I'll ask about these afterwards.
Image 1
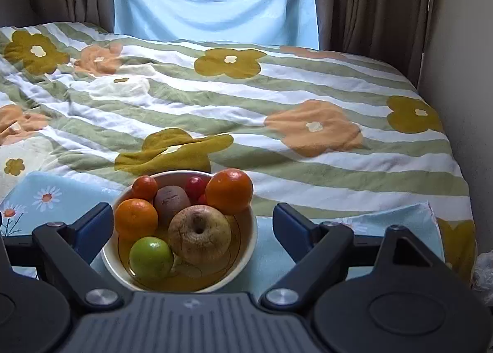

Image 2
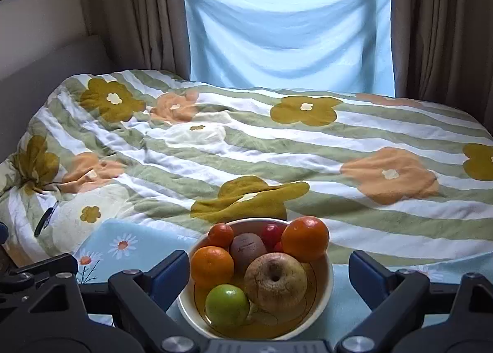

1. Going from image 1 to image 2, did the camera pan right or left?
left
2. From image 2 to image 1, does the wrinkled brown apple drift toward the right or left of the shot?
left
